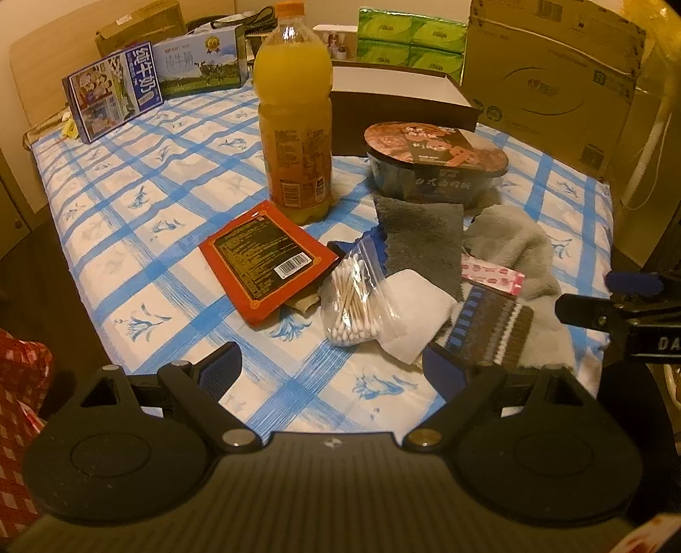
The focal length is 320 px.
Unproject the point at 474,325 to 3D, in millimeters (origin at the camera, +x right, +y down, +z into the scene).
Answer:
(133, 52, 274)

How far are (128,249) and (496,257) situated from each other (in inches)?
18.56

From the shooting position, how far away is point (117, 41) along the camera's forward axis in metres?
0.903

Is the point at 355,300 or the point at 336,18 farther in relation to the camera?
the point at 336,18

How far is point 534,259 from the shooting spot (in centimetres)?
30.4

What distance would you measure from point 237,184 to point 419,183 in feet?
0.912

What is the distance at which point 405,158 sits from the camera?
14.51 inches

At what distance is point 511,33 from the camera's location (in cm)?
46.3

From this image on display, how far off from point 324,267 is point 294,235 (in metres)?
0.068

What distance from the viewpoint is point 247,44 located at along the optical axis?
78.6cm

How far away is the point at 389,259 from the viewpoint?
320mm

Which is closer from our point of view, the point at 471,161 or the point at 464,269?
the point at 464,269

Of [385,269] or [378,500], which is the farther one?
[385,269]

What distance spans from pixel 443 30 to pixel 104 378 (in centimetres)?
84.6

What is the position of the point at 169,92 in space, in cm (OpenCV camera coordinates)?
(-53.2, -57.7, 81.6)

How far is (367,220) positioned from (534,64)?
546 millimetres

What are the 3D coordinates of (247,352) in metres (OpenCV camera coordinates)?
(-0.083, 0.081, 0.293)

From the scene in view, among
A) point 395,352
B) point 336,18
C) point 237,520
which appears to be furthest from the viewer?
point 336,18

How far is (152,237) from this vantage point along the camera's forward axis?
0.396 metres

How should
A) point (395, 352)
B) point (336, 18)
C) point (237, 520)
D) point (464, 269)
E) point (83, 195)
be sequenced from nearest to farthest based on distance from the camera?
point (237, 520) < point (395, 352) < point (464, 269) < point (83, 195) < point (336, 18)

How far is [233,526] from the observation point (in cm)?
3.6

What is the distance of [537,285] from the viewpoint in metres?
0.288

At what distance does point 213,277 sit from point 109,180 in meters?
0.398
